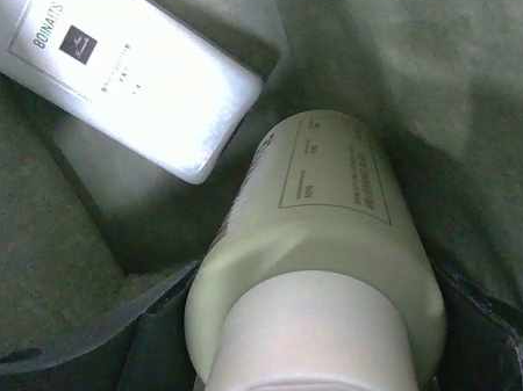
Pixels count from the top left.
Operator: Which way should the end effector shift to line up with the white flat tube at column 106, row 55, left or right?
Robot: left
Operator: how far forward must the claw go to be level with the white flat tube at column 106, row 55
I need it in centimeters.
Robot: 13.1
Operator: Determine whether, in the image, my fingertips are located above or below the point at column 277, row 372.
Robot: above
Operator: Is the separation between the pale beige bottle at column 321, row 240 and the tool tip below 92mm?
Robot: yes
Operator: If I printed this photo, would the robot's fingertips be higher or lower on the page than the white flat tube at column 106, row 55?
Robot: lower
